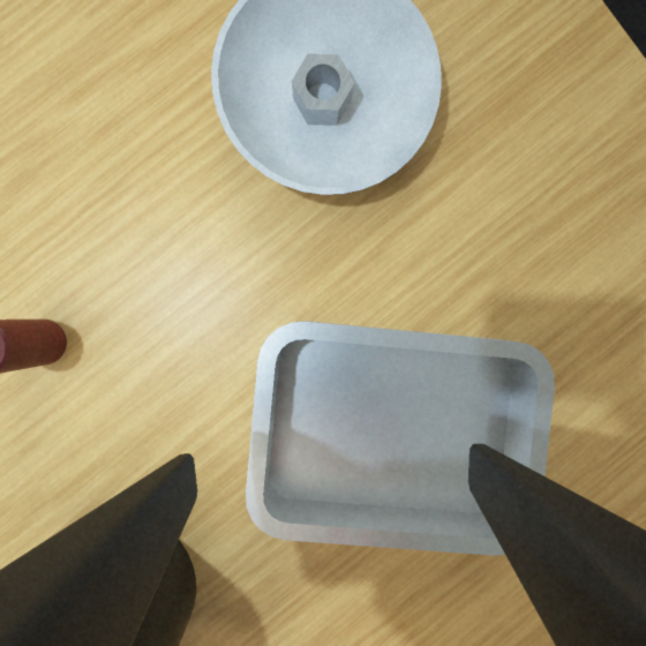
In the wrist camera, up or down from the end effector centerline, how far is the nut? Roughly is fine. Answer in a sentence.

Nudge it 16 centimeters up.

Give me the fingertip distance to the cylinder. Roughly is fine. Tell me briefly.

Looks like 14 centimeters.

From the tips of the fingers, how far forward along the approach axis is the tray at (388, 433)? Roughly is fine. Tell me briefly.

Something like 6 centimeters.

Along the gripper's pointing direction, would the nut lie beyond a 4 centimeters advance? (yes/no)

yes

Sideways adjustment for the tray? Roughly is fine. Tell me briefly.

Roughly 3 centimeters to the right for the tray.

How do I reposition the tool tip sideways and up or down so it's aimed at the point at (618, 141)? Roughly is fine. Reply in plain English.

16 centimeters to the right and 13 centimeters up to line up with the point at (618, 141).

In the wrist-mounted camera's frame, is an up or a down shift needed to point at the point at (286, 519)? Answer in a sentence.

It has to go down to point at the point at (286, 519).

